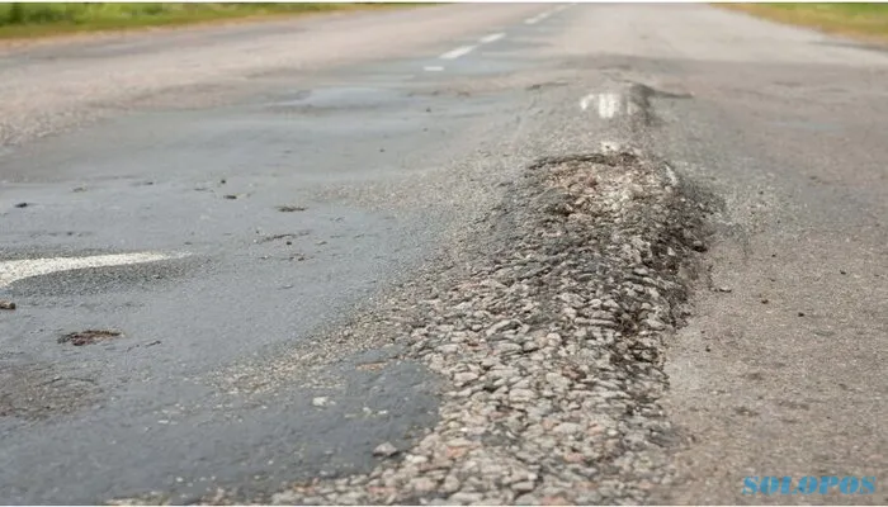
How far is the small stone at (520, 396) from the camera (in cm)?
271.3
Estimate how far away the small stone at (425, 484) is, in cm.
228.7
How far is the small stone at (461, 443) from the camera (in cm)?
247.1
